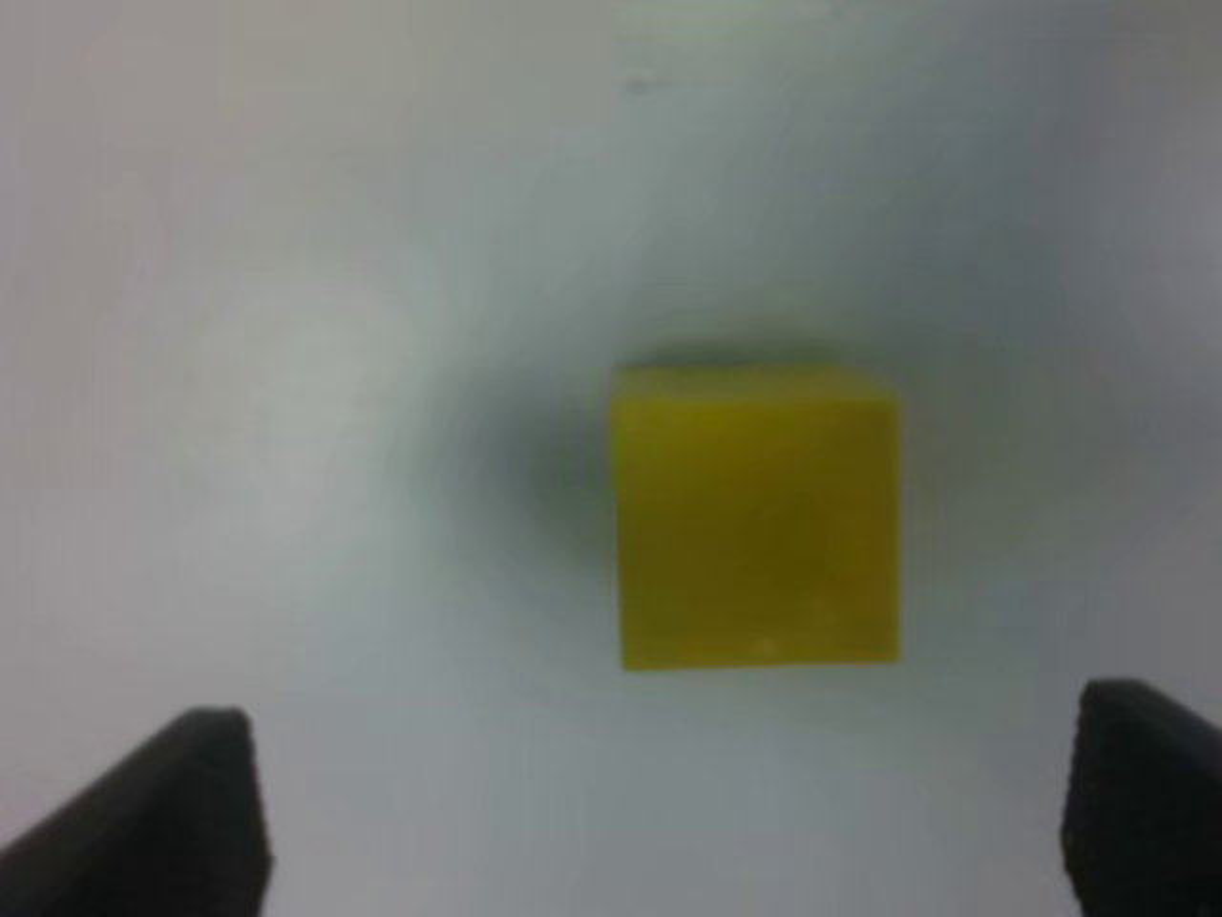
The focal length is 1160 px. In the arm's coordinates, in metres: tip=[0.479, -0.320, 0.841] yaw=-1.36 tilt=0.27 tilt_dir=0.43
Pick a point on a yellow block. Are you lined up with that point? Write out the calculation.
Yellow block: pixel (757, 476)
Where the gripper would land: (640, 637)
Offset right in the image ≈ 0.015 m
Offset up in the image ≈ 0.023 m
Image right, in the arm's axes = (cos(yaw), sin(yaw)) = (cos(-1.36), sin(-1.36)) = (0.209, -0.978)
Image up, in the arm's axes = (-sin(yaw), cos(yaw)) = (0.978, 0.209)
Move = offset right × image right + offset up × image up = 0.015 × (0.209, -0.978) + 0.023 × (0.978, 0.209) = (0.026, -0.010) m
New position = tip + move = (0.479, -0.320) + (0.026, -0.010) = (0.505, -0.330) m
Distance to move = √(0.026² + (-0.010)²) = 0.028 m
Lined up (within 0.02 m)? 0.028 ≥ 0.02, so no
